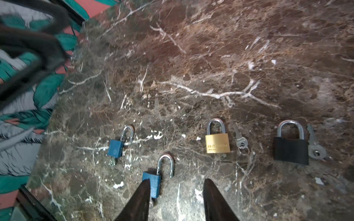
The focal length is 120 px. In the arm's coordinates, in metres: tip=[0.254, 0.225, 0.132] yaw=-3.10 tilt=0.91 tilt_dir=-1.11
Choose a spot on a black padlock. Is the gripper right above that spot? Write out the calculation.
Black padlock: at (290, 151)
Spot straight below the gripper: (209, 172)
Error right in the picture ~ 0.103 m
Error up in the picture ~ 0.027 m
Picture right, in the arm's axes = (cos(yaw), sin(yaw)) = (cos(-3.10), sin(-3.10)) = (-0.999, -0.042)
Picture up, in the arm's axes = (-sin(yaw), cos(yaw)) = (0.042, -0.999)
Move = error right * picture right + error up * picture up = 0.103 * (-0.999, -0.042) + 0.027 * (0.042, -0.999) = (-0.102, -0.031) m
New position = tip + move = (0.254, 0.225) + (-0.102, -0.031) = (0.152, 0.194) m
Distance to move = sqrt((-0.102)**2 + (-0.031)**2) = 0.107 m
Lined up (within 0.02 m)? 0.107 >= 0.02, so no
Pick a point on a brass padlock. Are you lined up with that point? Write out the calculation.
Brass padlock: at (217, 143)
Spot straight below the gripper: (209, 172)
Error right in the picture ~ 0.018 m
Error up in the picture ~ 0.041 m
Picture right, in the arm's axes = (cos(yaw), sin(yaw)) = (cos(-3.10), sin(-3.10)) = (-0.999, -0.042)
Picture up, in the arm's axes = (-sin(yaw), cos(yaw)) = (0.042, -0.999)
Move = error right * picture right + error up * picture up = 0.018 * (-0.999, -0.042) + 0.041 * (0.042, -0.999) = (-0.016, -0.042) m
New position = tip + move = (0.254, 0.225) + (-0.016, -0.042) = (0.238, 0.183) m
Distance to move = sqrt((-0.016)**2 + (-0.042)**2) = 0.045 m
Lined up (within 0.02 m)? 0.045 >= 0.02, so no
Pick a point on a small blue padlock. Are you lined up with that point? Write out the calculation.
Small blue padlock: at (114, 148)
Spot straight below the gripper: (209, 172)
Error right in the picture ~ -0.208 m
Error up in the picture ~ 0.043 m
Picture right, in the arm's axes = (cos(yaw), sin(yaw)) = (cos(-3.10), sin(-3.10)) = (-0.999, -0.042)
Picture up, in the arm's axes = (-sin(yaw), cos(yaw)) = (0.042, -0.999)
Move = error right * picture right + error up * picture up = -0.208 * (-0.999, -0.042) + 0.043 * (0.042, -0.999) = (0.210, -0.034) m
New position = tip + move = (0.254, 0.225) + (0.210, -0.034) = (0.464, 0.191) m
Distance to move = sqrt(0.210**2 + (-0.034)**2) = 0.213 m
Lined up (within 0.02 m)? 0.213 >= 0.02, so no
